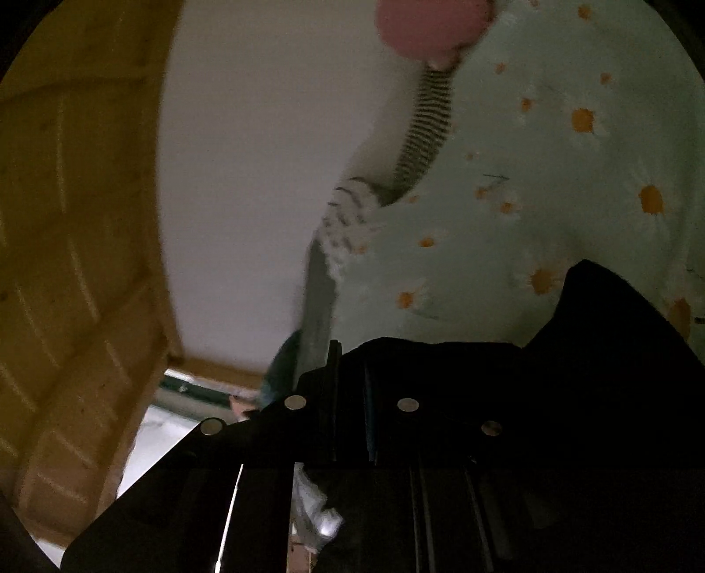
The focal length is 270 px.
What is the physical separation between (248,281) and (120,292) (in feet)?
1.655

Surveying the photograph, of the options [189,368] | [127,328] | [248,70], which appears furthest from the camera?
[189,368]

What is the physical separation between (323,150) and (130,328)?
94.6cm

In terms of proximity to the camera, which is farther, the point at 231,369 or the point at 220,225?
the point at 231,369

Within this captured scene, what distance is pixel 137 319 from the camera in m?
0.828

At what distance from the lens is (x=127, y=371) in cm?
75.8

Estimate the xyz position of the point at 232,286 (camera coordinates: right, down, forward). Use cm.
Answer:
(-40.9, -0.8, 91.2)

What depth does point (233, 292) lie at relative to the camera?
92.7cm

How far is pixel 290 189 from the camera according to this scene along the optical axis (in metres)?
0.713

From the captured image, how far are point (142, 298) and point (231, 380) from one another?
61.1 centimetres

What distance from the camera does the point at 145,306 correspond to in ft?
2.865

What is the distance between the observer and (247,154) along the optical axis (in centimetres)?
65.5

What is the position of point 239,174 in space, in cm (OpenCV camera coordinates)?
(-30.9, -33.5, 68.8)

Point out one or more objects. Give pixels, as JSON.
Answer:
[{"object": "striped pillow", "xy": [427, 123]}, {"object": "teal cushion", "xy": [282, 370]}]

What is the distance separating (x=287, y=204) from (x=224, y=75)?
1.519ft

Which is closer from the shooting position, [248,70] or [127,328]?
[248,70]

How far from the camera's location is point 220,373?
3.978ft

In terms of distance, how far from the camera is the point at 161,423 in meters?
2.035
